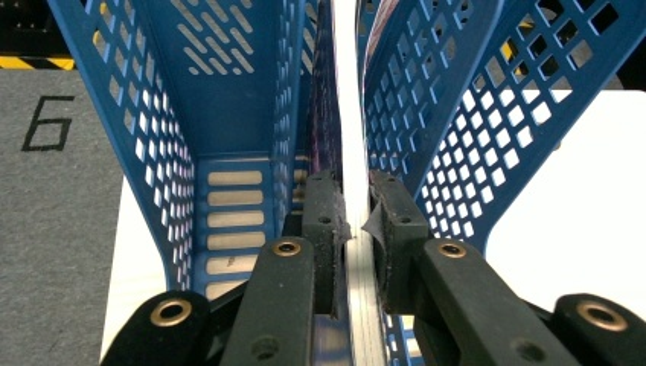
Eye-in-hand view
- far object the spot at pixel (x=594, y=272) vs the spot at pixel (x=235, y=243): The spot at pixel (x=594, y=272)
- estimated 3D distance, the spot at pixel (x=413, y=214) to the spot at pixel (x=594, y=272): 45 cm
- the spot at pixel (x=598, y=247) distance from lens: 41 cm
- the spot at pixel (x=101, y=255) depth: 91 cm
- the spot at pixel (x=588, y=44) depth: 18 cm
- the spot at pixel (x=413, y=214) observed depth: 8 cm
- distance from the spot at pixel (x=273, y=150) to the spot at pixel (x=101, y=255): 83 cm
